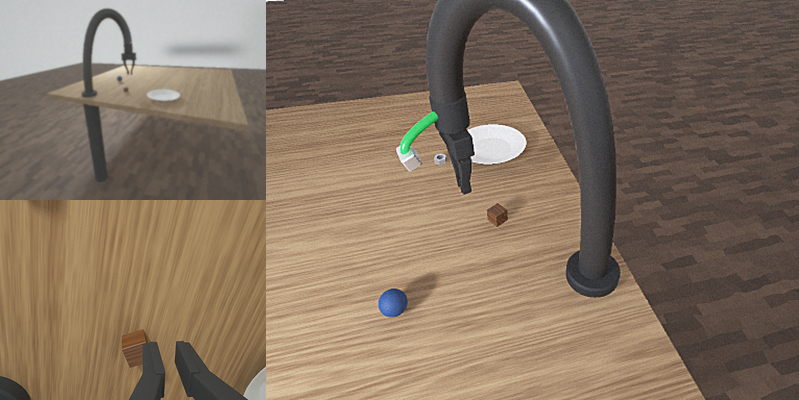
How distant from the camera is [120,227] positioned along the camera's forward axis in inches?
6.88

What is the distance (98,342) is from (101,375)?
0.179ft

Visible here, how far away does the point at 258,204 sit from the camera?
0.569 feet

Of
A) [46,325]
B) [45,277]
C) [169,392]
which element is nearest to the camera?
[45,277]

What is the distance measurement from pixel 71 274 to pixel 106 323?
0.069 m

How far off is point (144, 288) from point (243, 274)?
0.367ft

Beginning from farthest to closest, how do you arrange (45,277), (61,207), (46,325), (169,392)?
(169,392)
(46,325)
(45,277)
(61,207)

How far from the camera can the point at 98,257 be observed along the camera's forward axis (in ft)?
0.606

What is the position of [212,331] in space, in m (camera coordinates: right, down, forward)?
(0.102, 0.040, 0.224)

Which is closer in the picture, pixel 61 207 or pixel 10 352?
pixel 61 207

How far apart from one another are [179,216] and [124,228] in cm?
5.6

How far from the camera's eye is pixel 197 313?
0.214 m

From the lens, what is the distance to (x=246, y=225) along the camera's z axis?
0.591 feet

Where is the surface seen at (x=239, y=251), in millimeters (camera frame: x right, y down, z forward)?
(114, -52, 189)

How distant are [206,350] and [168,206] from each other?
0.182m

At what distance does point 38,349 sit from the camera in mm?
222

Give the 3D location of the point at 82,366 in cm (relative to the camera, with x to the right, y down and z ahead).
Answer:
(-6.8, 8.8, 23.4)

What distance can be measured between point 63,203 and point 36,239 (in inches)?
1.76

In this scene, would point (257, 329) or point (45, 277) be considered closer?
point (45, 277)

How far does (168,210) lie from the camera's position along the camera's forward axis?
171 mm

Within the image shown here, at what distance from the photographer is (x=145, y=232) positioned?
0.583ft

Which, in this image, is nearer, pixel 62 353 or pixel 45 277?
pixel 45 277

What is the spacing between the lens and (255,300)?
0.211m
